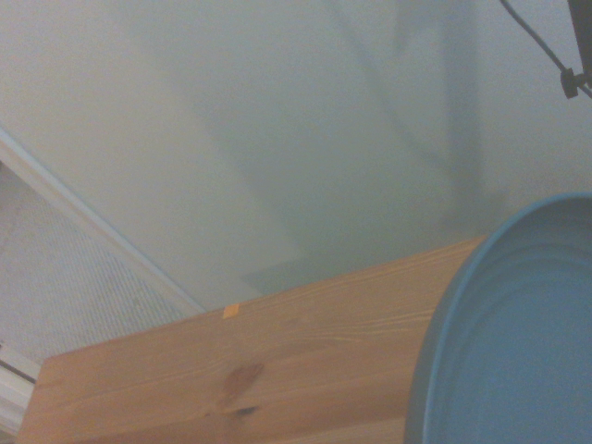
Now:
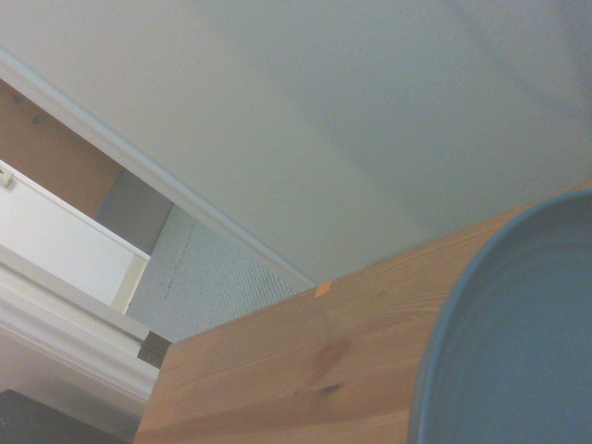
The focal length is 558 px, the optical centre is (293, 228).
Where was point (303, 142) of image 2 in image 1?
[200, 158]
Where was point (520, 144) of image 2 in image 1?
[393, 184]
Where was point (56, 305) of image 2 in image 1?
out of view
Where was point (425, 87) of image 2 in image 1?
[323, 125]
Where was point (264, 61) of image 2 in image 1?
[174, 77]
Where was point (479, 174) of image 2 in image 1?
[355, 205]
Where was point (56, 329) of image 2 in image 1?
out of view
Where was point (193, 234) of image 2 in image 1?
[20, 221]
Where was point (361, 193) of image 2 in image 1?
[247, 211]
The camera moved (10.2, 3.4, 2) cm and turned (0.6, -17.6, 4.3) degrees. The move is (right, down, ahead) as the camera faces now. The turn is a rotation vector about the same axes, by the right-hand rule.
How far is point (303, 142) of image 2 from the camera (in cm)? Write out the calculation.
Match in image 1: (200, 158)
Lens distortion: small
Corrected for the turn = (200, 158) rotated by (-0.6, 17.6, -4.3) degrees = (368, 165)
Disparity in x = 368 - 303 = 65 px
Pixels from centre = 368 - 293 = 75 px
Depth = (focal length * move right - pixels from centre * move ahead) / disparity = (558 * 10.2 - 75 * 2) / 65 = (5691.6 - 150) / 65 = 5541.6 / 65 = 85.3 cm
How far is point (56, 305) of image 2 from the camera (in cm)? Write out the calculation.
Match in image 1: out of view, so can't triangulate
Depth by eye: about 176.2 cm
